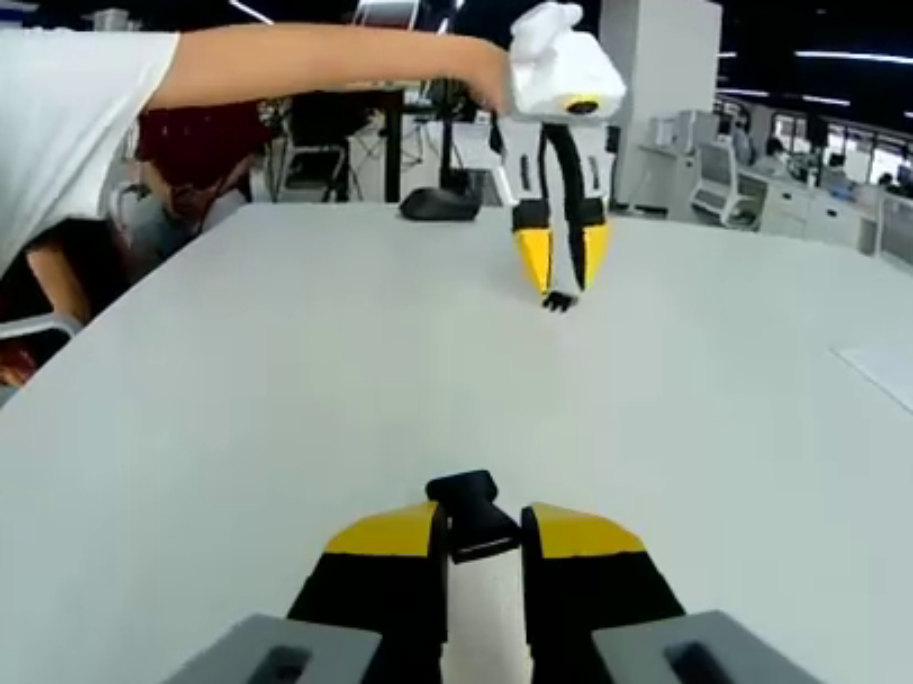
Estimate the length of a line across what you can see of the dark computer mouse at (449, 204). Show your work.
Physical span ≈ 9.6 cm
Opposite edges: (401, 204), (477, 204)
Span in the image = 477 − 401 = 76 px
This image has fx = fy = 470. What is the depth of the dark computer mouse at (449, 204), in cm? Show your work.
Distance from the camera = focal length × physical span ÷ span in the image = 470 × 9.6 ÷ 76 = 59.4 cm
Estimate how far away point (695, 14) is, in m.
4.116
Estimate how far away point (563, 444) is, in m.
0.207
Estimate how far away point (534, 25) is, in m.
0.263
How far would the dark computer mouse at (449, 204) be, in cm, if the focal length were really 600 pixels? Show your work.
Distance from the camera = focal length × physical span ÷ span in the image = 600 × 9.6 ÷ 76 = 75.8 cm
